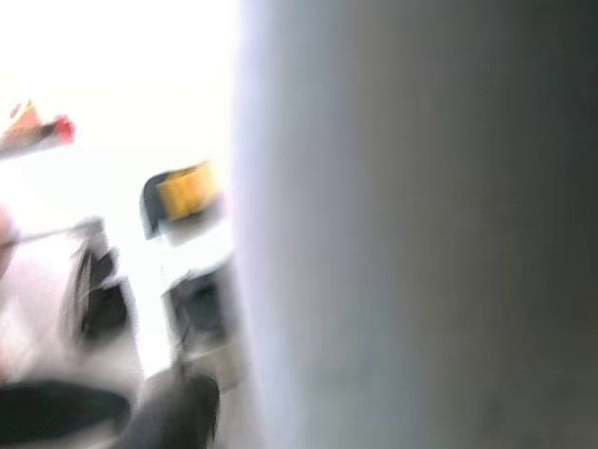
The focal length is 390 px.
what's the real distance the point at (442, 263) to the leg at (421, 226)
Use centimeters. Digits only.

0.9

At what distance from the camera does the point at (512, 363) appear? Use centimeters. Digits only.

8.4

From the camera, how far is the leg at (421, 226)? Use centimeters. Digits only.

8.7

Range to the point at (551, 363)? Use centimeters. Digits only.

8.2

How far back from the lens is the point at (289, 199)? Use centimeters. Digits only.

9.9

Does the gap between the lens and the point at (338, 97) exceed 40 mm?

Yep.

